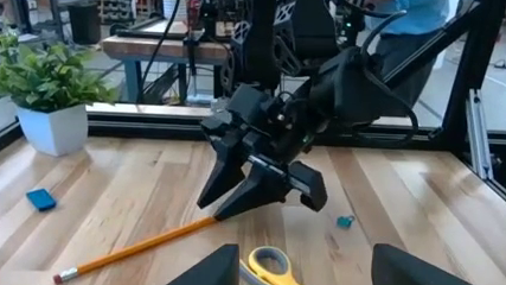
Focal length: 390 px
One statement says the blue eraser at (x=40, y=197) is right of the image centre; another says it is left. Which should be rejected, the second or the first? The first
If the pencil at (x=69, y=274) switched sides relative to the gripper, would it end up on the camera's left? No
